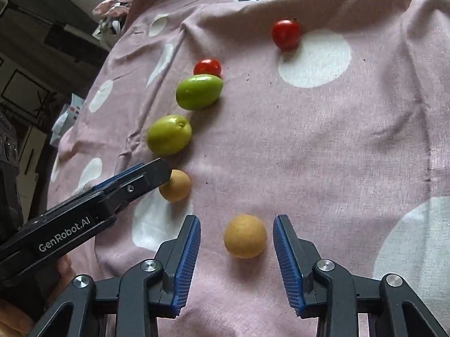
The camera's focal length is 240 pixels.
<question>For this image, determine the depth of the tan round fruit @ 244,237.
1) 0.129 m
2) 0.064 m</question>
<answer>1)</answer>
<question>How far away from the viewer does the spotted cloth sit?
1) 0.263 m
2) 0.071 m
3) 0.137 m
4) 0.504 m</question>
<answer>3)</answer>
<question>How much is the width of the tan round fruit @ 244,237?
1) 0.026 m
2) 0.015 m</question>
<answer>1)</answer>
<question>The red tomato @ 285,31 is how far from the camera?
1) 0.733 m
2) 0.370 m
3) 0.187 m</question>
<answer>3)</answer>
